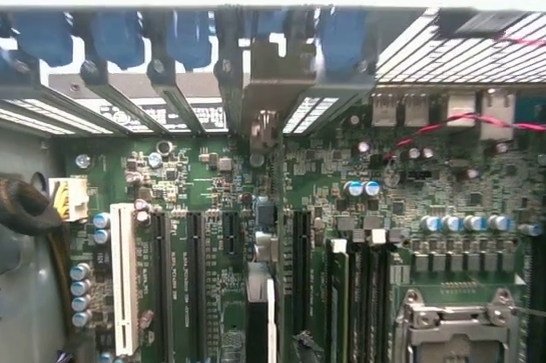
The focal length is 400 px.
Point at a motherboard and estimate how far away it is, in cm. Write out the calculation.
Position in the image: (391, 233)
Edges: (73, 294), (529, 252)
Span in the image = √((529 - 73)² + (294 - 252)²) = 458 px
Physical span ≈ 27.0 cm
Depth = focal length · physical span / span in the image = 400 · 27.0 / 458 = 23.6 cm
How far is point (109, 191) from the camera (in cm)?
22.8
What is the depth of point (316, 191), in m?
0.230
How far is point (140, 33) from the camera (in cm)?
10.9
